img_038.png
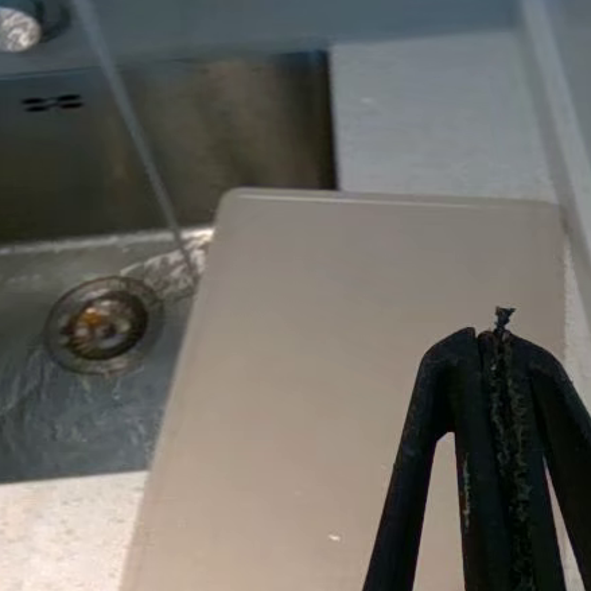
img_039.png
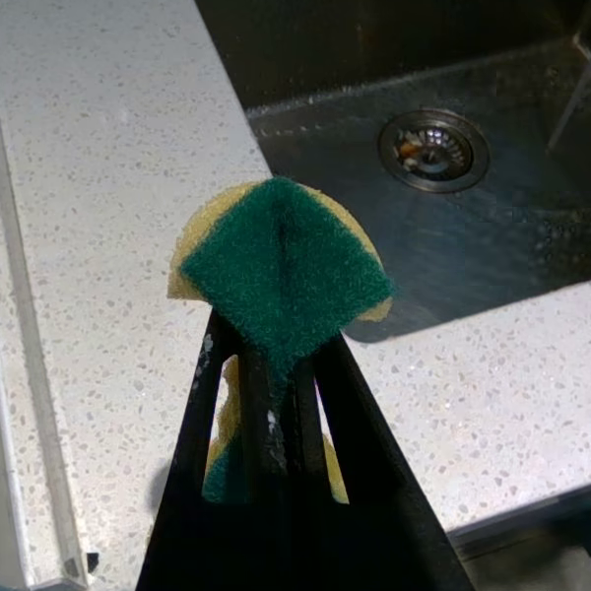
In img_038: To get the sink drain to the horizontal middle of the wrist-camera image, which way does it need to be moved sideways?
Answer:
right
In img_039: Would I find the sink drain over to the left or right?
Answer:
right
